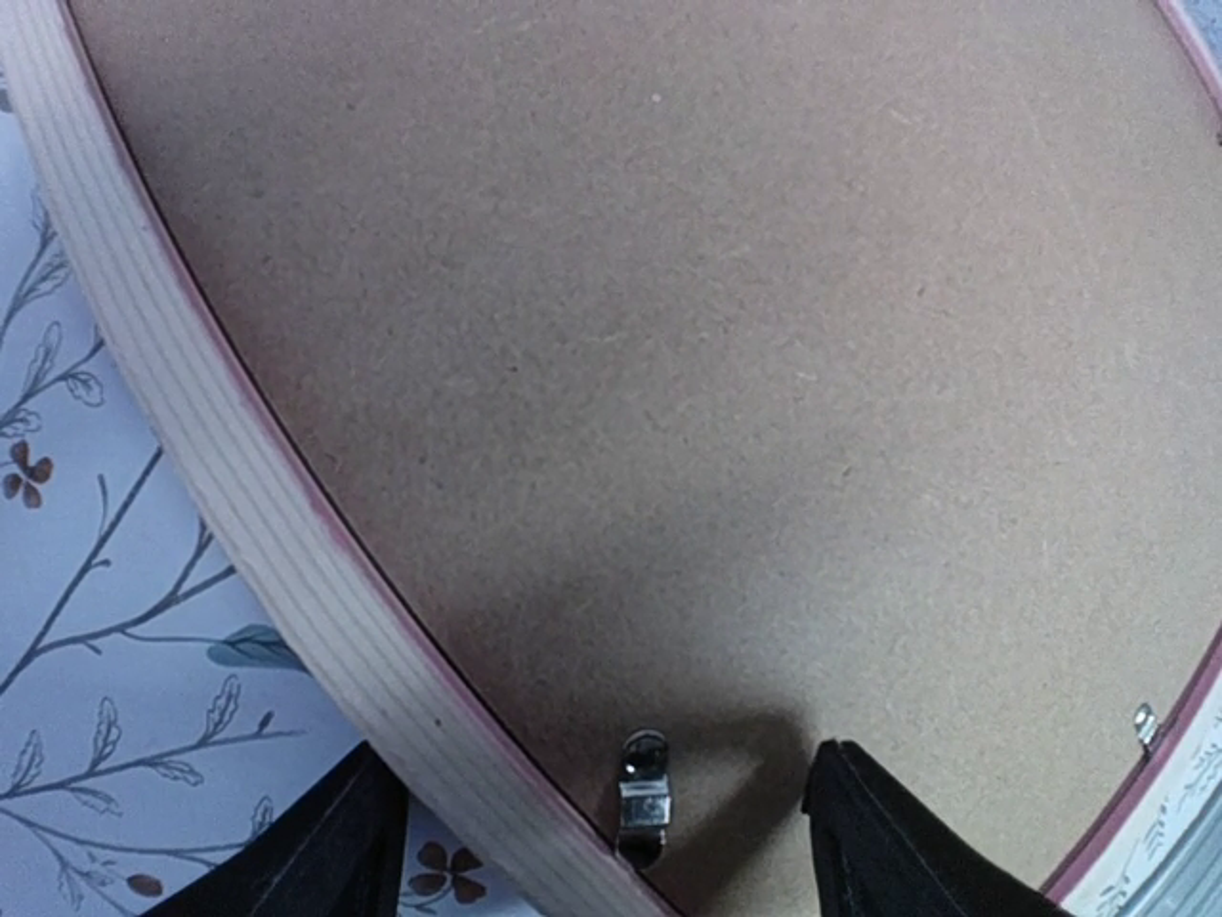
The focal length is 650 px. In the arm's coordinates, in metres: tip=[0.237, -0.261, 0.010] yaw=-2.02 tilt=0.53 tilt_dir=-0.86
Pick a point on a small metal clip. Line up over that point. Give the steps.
Small metal clip: at (646, 753)
Going straight down, the gripper lands at: (607, 778)
Offset right in the picture: about 0.006 m
Offset up in the picture: about 0.004 m
Picture right, in the arm's axes = (cos(yaw), sin(yaw)) = (cos(-2.02), sin(-2.02)) = (-0.434, -0.901)
Picture up, in the arm's axes = (-sin(yaw), cos(yaw)) = (0.901, -0.434)
Move = offset right * picture right + offset up * picture up = 0.006 * (-0.434, -0.901) + 0.004 * (0.901, -0.434) = (0.001, -0.007) m
Goal = tip + move = (0.237, -0.261) + (0.001, -0.007) = (0.238, -0.268) m
Distance to move = sqrt(0.001^2 + (-0.007)^2) = 0.007 m
Lined up already (within 0.02 m)? 0.007 < 0.02, so yes
